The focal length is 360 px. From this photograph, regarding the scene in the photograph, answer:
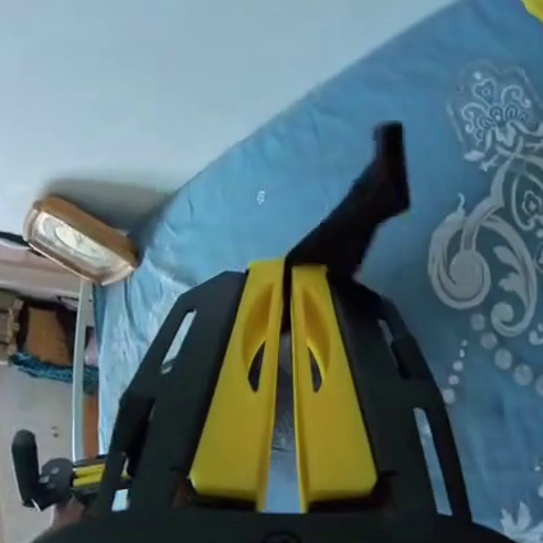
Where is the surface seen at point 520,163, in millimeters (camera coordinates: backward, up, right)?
(-279, 101, 231)

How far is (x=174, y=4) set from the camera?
35.5 centimetres

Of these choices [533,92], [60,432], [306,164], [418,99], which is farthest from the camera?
[60,432]

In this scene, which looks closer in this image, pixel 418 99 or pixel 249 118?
pixel 418 99

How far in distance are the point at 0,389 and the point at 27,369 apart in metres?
0.591

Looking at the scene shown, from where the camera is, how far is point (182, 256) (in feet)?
2.525

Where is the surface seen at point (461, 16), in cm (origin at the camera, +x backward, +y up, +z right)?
(-32.3, 30.0, 22.0)

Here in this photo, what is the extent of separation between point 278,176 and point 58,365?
2.521 metres

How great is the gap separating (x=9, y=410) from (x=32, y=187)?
9.187 ft

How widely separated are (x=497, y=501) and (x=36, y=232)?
1169 millimetres

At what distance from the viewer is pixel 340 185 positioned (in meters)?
0.454

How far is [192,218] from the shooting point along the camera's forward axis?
75.1 cm

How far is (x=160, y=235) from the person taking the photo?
0.871 meters

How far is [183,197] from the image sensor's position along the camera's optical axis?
2.613 feet

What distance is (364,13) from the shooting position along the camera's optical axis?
365 mm

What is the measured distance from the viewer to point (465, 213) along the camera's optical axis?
1.053 ft

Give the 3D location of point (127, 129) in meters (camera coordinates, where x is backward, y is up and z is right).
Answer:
(-0.597, 0.256, -0.262)

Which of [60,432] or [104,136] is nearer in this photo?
[104,136]

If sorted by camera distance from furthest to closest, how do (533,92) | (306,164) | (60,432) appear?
(60,432) > (306,164) > (533,92)

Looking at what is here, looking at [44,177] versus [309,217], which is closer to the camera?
[309,217]

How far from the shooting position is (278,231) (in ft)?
1.769

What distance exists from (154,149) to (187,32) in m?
0.292

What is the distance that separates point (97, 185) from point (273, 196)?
48.6 centimetres
